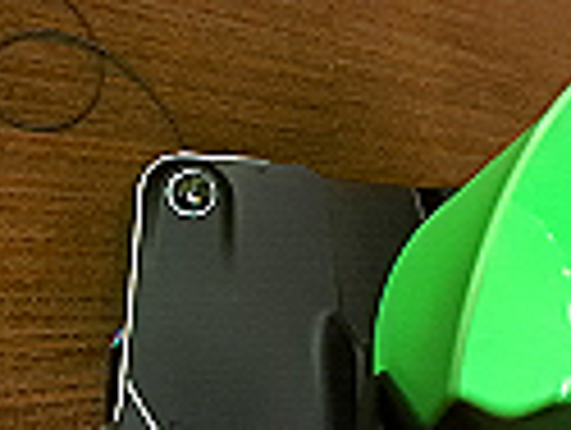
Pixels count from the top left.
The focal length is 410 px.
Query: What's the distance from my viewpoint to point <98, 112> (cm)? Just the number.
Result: 72.4
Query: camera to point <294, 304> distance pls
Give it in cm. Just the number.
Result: 47.6
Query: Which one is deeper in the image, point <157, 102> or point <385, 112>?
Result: point <385, 112>
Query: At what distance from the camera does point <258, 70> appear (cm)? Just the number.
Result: 85.6
